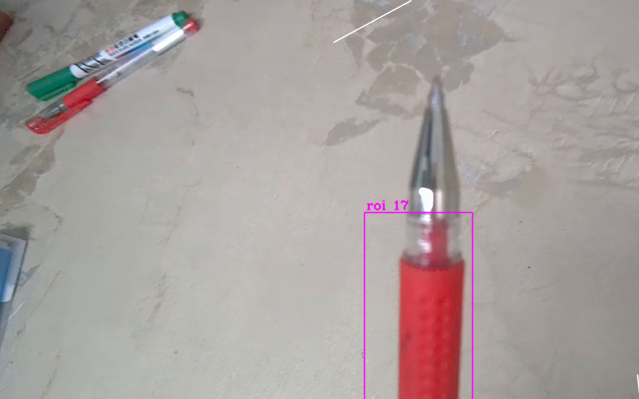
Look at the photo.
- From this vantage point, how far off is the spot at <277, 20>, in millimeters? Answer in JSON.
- {"result_mm": 326}
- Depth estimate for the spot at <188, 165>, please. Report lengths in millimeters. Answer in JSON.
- {"result_mm": 318}
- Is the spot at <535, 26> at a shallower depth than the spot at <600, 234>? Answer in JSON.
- {"result": false}
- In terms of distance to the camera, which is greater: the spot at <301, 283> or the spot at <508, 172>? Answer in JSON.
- {"result": "spot at <301, 283>"}
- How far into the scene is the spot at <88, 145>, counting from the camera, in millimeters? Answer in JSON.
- {"result_mm": 371}
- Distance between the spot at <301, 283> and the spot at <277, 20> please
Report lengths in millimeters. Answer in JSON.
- {"result_mm": 175}
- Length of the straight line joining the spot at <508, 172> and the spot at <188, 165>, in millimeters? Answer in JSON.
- {"result_mm": 203}
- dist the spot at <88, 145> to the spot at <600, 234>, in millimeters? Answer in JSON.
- {"result_mm": 346}
